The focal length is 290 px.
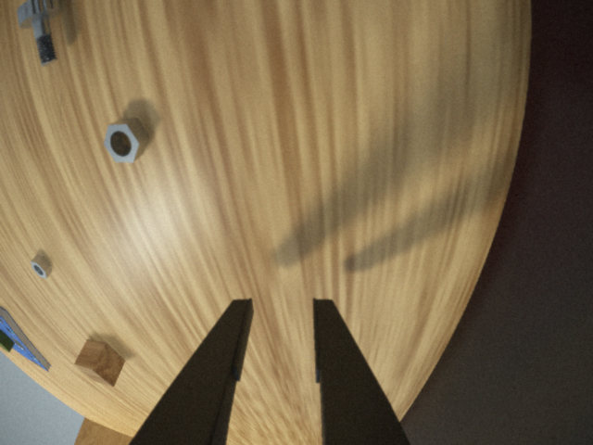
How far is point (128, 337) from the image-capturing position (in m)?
0.21

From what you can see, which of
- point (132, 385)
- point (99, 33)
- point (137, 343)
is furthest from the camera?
point (132, 385)

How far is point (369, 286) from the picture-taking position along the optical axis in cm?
14.1

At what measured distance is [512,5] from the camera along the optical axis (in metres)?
0.06

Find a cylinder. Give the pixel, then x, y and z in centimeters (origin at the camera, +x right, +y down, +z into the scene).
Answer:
(6, 341), at (-48.0, 19.7, 28.0)

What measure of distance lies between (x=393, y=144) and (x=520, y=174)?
0.17m

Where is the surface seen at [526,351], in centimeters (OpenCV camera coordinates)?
(18.1, 10.1, 16.3)

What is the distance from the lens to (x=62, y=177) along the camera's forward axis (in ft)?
0.39

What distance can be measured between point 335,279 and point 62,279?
7.98 inches

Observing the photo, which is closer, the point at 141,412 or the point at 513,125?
the point at 513,125

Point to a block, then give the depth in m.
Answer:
(100, 362), 0.207 m

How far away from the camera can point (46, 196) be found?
0.13 meters

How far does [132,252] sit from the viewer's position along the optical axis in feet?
0.47

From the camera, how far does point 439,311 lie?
0.492 ft

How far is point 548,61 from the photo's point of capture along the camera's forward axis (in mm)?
120

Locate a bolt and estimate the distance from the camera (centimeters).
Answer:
(40, 26), 6.3 centimeters

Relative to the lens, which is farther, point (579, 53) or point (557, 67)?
point (557, 67)

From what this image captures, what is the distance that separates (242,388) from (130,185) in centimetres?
20.8

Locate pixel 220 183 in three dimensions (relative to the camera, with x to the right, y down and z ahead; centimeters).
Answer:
(-3.0, -1.6, 11.4)

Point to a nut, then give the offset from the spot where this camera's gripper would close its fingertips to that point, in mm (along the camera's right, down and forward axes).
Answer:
(119, 144), offset (-67, -70, -28)

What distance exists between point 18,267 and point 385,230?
0.978ft
